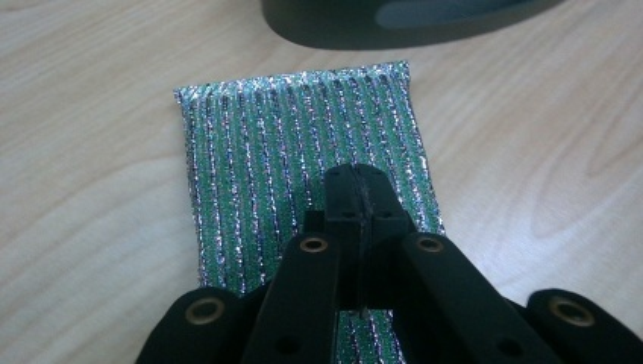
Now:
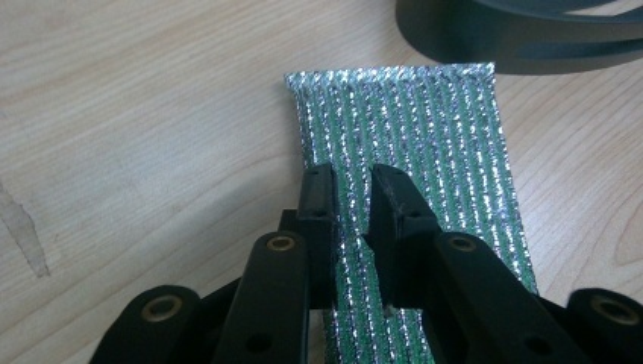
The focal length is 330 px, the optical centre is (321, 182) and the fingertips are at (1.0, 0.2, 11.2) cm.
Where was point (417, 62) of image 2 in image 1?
[292, 53]
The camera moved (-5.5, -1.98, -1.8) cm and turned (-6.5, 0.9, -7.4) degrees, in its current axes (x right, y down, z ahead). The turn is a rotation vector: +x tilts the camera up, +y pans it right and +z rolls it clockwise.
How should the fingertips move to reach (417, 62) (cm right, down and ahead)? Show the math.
In image 1: (292, 53)
Lens distortion: small
Without the rotation = (292, 53) rotated by (6.5, -0.9, 7.4) degrees = (305, 4)
Parallax in x = 305 - 417 = -112 px
Pixels from centre = 305 - 321 = -16 px
Depth = (focal length · move right - pixels from centre · move ahead) / parallax = (330 · (-5.5) - (-16) · (-1.8)) / (-112) = (-1815 - 28.8) / (-112) = -1843.8 / (-112) = 16.5 cm
Right of the camera = (x - centre x) · depth / focal length = (417 - 321) · 16.5 / 330 = 4.8 cm
Down from the camera = (y - centre y) · depth / focal length = (62 - 182) · 16.5 / 330 = -6.0 cm
Offset = (right, down, depth) - fingertips = (4.8, -6.0, 16.5) - (1.0, 0.2, 11.2) = (3.8, -6.2, 5.3) cm
If I closed now, would that point be between the fingertips? no
